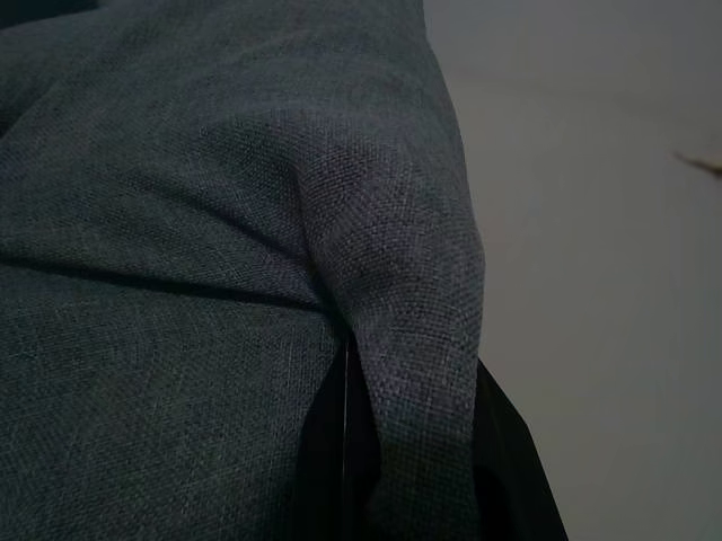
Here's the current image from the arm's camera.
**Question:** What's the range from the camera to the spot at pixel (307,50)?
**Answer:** 137 millimeters

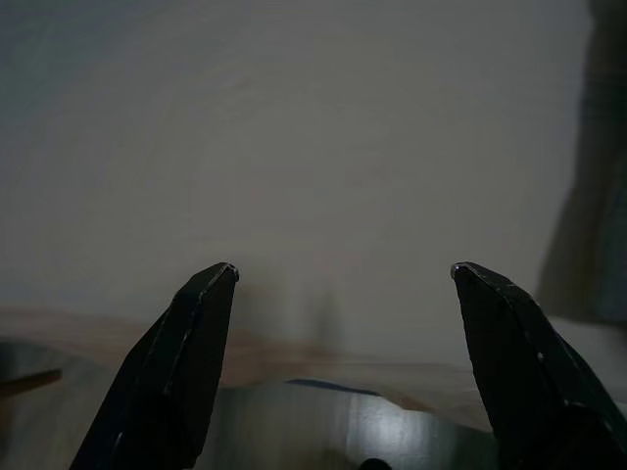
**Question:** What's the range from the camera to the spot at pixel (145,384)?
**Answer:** 67 millimeters

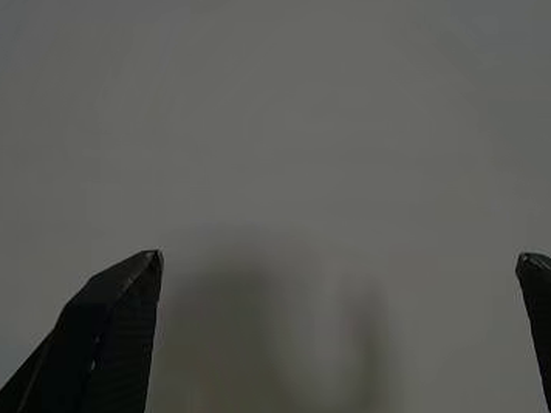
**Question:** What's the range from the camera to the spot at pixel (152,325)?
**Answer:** 104 millimeters

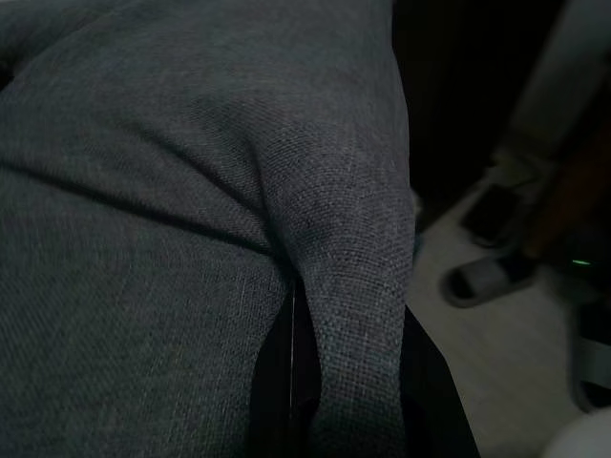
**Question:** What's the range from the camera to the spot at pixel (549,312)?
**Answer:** 904 millimeters

